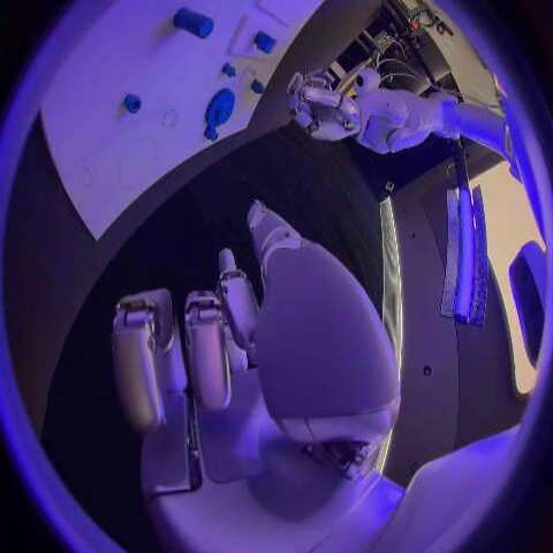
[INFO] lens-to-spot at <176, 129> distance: 160 millimeters.
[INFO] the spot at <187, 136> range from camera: 191 millimeters.
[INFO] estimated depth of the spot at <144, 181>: 170 millimeters.
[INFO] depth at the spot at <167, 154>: 181 millimeters.
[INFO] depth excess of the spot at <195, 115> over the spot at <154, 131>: 42 millimeters.
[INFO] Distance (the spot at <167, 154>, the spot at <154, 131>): 55 millimeters.
